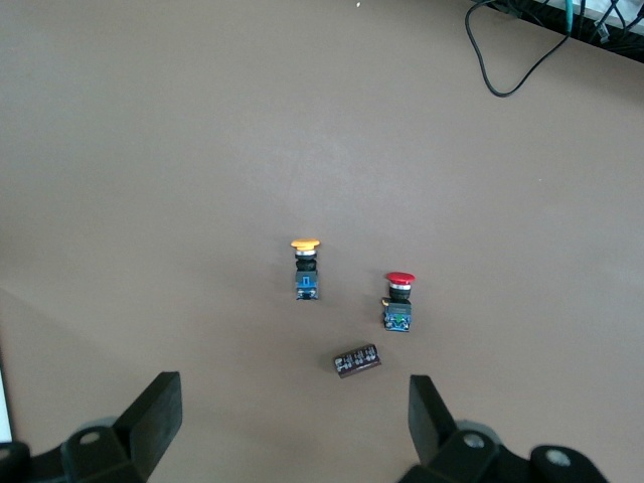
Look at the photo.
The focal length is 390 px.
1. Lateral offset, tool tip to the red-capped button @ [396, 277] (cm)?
11.3 to the right
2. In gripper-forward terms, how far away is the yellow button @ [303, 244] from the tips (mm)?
360
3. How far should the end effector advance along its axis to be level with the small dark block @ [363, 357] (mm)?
357
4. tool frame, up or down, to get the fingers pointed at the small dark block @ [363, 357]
down
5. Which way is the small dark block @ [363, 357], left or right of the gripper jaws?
right
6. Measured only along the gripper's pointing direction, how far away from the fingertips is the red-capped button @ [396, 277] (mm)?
367
